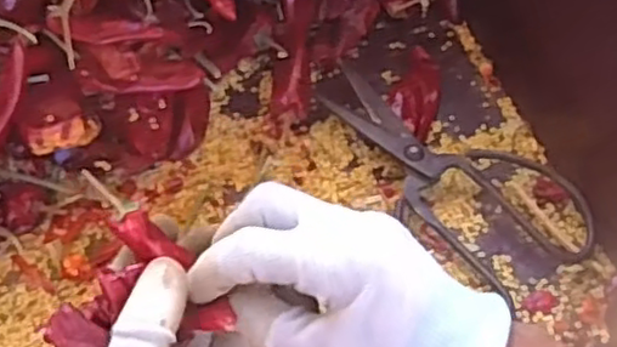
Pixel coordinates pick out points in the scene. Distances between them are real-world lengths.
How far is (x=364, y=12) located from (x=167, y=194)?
0.196m

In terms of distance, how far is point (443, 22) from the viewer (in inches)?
22.05

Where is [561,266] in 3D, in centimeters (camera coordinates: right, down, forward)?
(14.2, 5.2, 43.1)

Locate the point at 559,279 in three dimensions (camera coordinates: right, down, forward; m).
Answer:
(0.138, 0.059, 0.425)

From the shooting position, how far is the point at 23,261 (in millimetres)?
442

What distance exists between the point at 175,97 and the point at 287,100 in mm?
70

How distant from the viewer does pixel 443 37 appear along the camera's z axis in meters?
0.554

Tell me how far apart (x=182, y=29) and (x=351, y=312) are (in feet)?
0.821

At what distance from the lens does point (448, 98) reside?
0.519 m

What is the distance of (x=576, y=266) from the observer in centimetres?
42.9

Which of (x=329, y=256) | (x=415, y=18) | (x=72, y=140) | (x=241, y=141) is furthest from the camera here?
(x=415, y=18)

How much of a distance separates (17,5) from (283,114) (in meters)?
0.164

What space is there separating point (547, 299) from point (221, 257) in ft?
0.622

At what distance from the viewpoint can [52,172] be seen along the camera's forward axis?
47.7 centimetres

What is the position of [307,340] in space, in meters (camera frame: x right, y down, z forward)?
(0.000, 0.071, 0.331)

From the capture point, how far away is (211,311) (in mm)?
345

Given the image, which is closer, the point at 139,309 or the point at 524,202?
the point at 139,309

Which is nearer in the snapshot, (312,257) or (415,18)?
(312,257)

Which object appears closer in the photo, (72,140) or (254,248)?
(254,248)

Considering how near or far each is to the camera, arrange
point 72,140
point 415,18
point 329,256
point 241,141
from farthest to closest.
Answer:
1. point 415,18
2. point 241,141
3. point 72,140
4. point 329,256

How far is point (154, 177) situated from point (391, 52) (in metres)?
0.189

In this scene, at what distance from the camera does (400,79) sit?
0.533 m

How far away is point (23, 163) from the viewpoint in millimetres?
478
